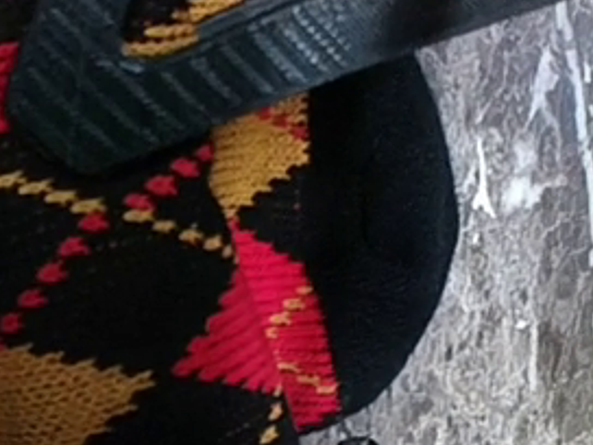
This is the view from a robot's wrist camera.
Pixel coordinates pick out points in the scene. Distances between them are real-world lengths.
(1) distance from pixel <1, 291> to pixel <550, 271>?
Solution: 142mm
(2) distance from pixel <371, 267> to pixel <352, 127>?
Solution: 22mm
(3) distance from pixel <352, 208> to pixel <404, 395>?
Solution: 57mm
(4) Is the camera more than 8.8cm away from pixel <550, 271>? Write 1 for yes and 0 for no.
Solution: 1
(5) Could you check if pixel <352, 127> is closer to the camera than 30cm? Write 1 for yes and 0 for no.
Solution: 1
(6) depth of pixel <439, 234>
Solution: 118mm
